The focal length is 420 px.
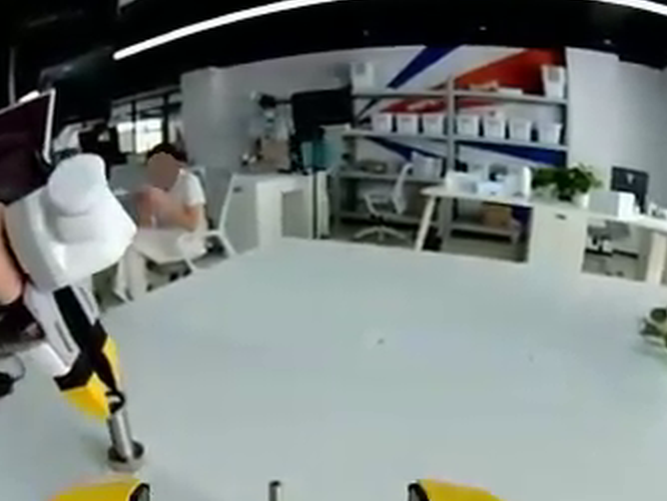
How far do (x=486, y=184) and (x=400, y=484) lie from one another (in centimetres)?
312.1

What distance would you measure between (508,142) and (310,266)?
4787 millimetres

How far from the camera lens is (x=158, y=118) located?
237.89 inches

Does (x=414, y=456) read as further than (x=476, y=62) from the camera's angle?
No

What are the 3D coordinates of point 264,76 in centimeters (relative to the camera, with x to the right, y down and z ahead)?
(-97.7, -271.9, 611.1)

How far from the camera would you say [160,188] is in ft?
7.98

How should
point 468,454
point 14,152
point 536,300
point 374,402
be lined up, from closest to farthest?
1. point 468,454
2. point 374,402
3. point 14,152
4. point 536,300

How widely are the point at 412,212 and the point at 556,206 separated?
2.47 meters

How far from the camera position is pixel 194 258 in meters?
2.49

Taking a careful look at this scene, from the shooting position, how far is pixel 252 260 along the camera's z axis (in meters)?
1.06

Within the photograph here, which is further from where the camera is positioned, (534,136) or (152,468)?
(534,136)

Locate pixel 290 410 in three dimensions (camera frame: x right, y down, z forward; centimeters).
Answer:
(-4.4, 17.4, 43.7)

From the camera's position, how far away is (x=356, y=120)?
5898mm

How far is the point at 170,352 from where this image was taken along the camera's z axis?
55.9 cm

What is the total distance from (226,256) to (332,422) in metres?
2.33

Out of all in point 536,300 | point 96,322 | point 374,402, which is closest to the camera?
point 96,322

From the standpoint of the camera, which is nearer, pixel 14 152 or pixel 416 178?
pixel 14 152

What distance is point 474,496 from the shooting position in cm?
8.6

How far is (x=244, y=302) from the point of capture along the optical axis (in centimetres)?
77.0

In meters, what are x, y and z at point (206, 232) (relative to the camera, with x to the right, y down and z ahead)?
(-0.790, -0.122, 2.570)

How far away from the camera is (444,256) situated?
3.737ft

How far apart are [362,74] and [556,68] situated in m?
2.70

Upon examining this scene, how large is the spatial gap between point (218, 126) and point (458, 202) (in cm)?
364.7
